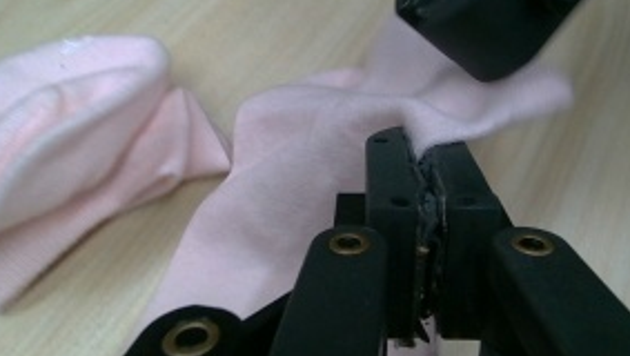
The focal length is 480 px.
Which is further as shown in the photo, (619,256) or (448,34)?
(619,256)

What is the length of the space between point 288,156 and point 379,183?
4.9 centimetres

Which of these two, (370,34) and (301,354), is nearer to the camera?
(301,354)

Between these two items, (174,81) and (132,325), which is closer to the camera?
(132,325)

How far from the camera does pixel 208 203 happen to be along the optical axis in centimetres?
14.0

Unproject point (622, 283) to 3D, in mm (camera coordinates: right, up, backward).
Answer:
(94, -33, -140)

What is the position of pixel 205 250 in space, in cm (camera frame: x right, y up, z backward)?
(-2.8, -1.9, -13.3)

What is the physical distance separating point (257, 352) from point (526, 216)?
11.6cm

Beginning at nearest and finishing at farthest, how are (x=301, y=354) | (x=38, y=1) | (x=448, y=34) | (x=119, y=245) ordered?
(x=301, y=354) → (x=448, y=34) → (x=119, y=245) → (x=38, y=1)

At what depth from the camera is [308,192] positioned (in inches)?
4.95

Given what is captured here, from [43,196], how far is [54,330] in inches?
1.48

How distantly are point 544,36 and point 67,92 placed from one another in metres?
0.123

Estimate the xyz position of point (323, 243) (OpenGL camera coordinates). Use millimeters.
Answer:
(2, -10, -72)

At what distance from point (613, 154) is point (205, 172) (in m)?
0.140

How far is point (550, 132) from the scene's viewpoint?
166 mm

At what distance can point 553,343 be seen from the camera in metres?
0.052

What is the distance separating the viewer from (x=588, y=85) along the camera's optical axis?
0.578ft

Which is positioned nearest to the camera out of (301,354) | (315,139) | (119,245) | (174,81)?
(301,354)

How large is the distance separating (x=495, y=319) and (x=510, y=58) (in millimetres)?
51

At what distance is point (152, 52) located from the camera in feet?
0.514

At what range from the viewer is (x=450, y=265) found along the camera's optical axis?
0.078m

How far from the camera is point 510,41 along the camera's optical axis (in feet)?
0.293

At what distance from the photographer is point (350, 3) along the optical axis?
0.198m
